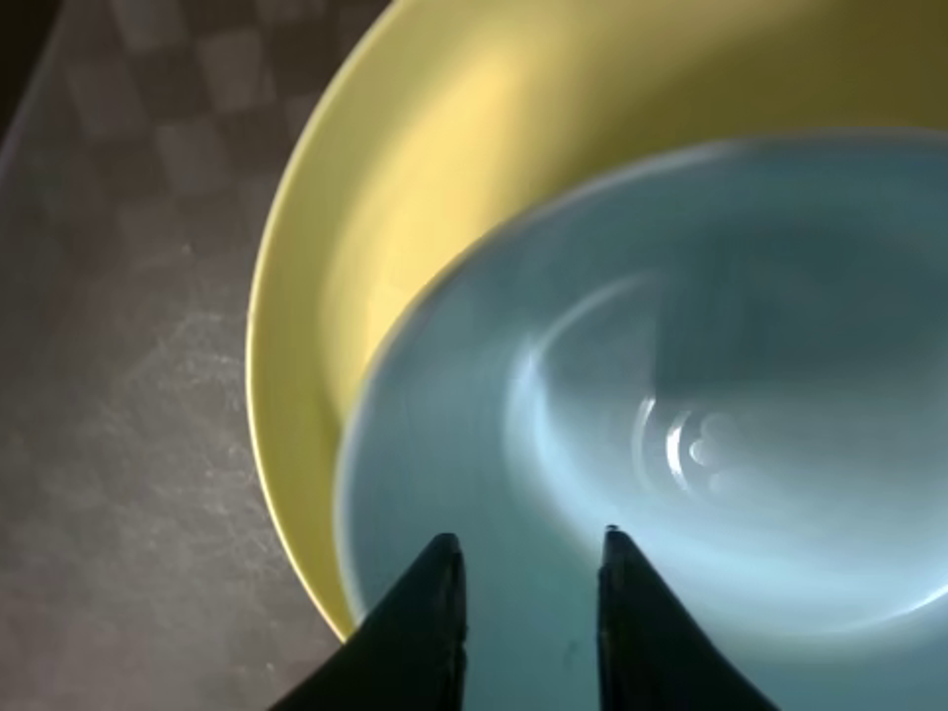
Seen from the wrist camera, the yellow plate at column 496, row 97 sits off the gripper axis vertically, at 6.5 cm up.
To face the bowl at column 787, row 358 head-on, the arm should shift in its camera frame up.
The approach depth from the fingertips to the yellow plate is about 5.4 cm.
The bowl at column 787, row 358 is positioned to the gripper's right.
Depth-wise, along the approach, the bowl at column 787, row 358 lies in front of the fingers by 4.6 cm.
